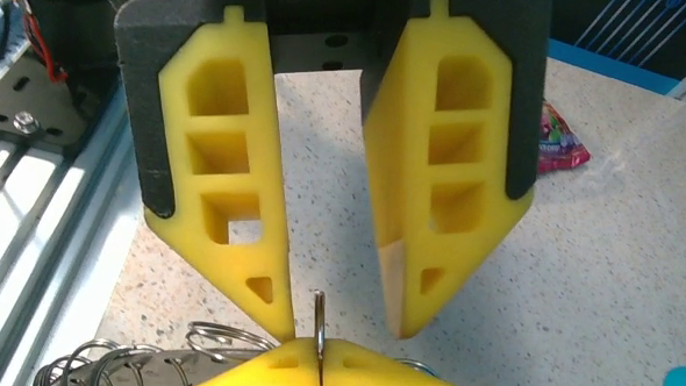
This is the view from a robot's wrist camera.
the candy bag located at (563, 151) sideways correction: 236mm to the right
approach-axis distance from the gripper tips to the candy bag located at (563, 151): 344mm
